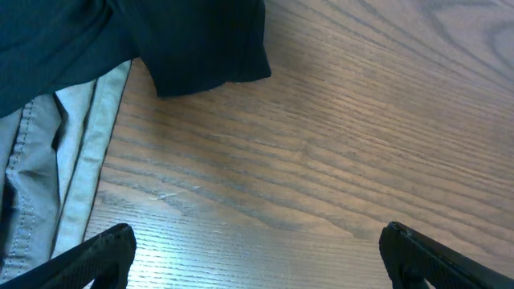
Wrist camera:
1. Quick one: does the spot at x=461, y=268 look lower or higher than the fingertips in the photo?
lower
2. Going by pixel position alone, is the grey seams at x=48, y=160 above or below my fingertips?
above
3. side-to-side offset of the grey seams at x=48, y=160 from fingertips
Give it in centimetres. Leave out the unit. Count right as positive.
-13.5
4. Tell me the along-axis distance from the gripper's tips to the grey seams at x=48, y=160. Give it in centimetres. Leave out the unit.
7.4
